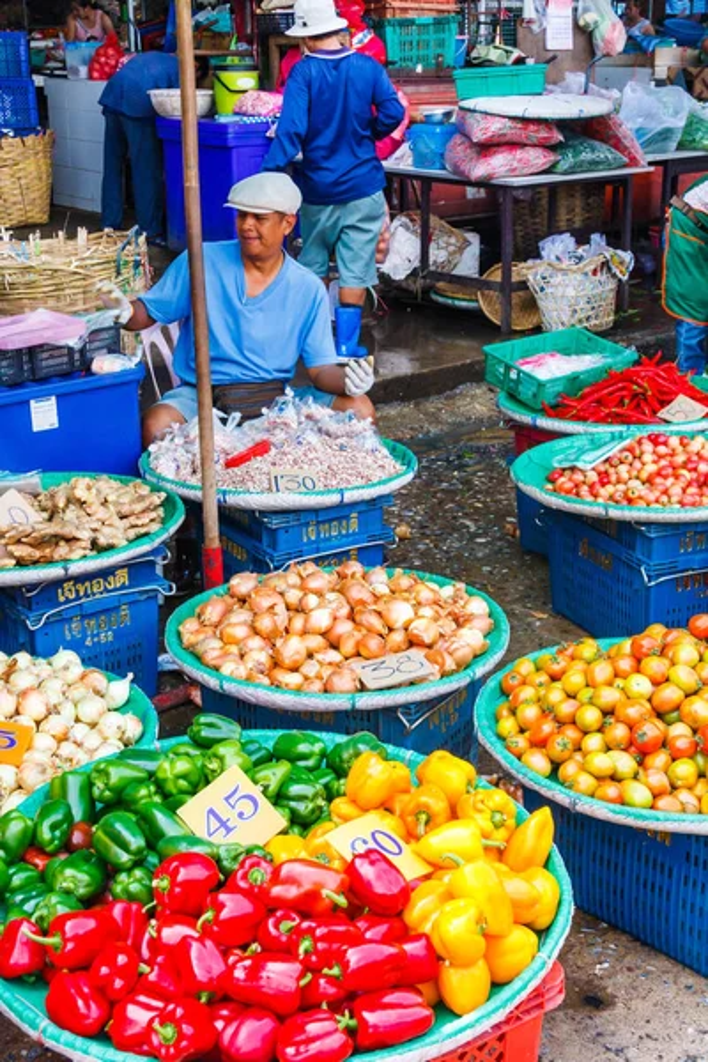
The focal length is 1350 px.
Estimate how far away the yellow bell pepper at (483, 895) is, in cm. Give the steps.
Edge pixels: (457, 868), (511, 928)
Physical span ≈ 15.3 cm
Span in the image = √((511 - 457)² + (928 - 868)²) = 81 px
Depth = focal length · physical span / span in the image = 1350 · 15.3 / 81 = 255.0 cm
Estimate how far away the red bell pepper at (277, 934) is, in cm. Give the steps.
Edge pixels: (287, 910), (267, 951)
Physical span ≈ 8.3 cm
Span in the image = √((287 - 267)² + (951 - 910)²) = 46 px
Depth = focal length · physical span / span in the image = 1350 · 8.3 / 46 = 243.6 cm
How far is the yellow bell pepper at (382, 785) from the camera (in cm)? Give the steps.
Edge pixels: (345, 784), (411, 784)
Physical span ≈ 14.4 cm
Span in the image = 411 - 345 = 66 px
Depth = focal length · physical span / span in the image = 1350 · 14.4 / 66 = 294.5 cm
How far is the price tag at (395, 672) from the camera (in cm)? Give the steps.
Edge pixels: (357, 677), (431, 663)
Physical span ≈ 21.1 cm
Span in the image = √((431 - 357)² + (677 - 663)²) = 75 px
Depth = focal length · physical span / span in the image = 1350 · 21.1 / 75 = 379.8 cm
